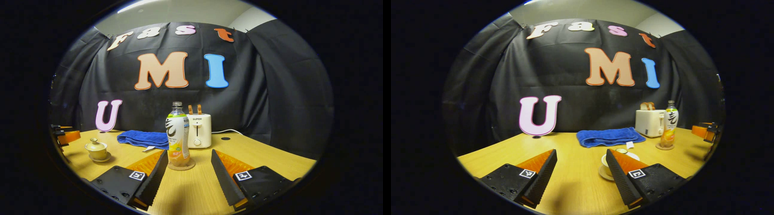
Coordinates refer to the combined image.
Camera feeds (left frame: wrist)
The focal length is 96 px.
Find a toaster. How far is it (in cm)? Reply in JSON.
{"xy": [197, 130], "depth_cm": 42.8}
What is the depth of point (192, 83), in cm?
67.3
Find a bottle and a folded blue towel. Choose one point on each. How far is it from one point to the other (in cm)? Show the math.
Bottle: pixel (178, 135), depth ~ 24.1 cm
Folded blue towel: pixel (143, 138), depth ~ 43.6 cm
Gap across the image ~ 23.4 cm
Depth gap = 43.6 - 24.1 = 19.5 cm
Straight-line distance = sqrt(gap across the image**2 + depth gap**2) = sqrt(23.4**2 + 19.5**2) = 30.5 cm
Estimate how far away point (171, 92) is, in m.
0.67
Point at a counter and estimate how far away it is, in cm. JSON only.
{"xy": [263, 158], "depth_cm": 24.3}
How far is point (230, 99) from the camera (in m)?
0.68
